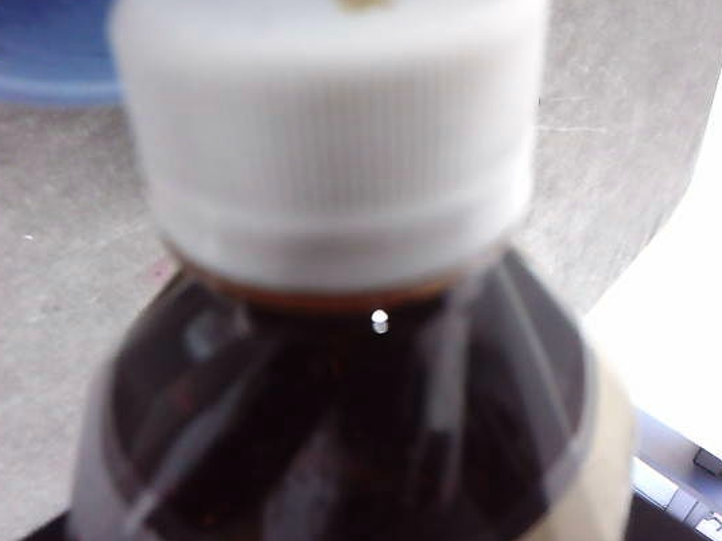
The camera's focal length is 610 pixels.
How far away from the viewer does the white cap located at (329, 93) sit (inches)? 4.5 in.
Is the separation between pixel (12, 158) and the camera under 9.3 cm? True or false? False.
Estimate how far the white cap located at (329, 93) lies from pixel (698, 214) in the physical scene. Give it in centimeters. 74.5 cm.
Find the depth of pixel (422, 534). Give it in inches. 3.5 in.
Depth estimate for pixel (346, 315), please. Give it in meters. 0.124 m.
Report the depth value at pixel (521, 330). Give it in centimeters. 20.6 cm.
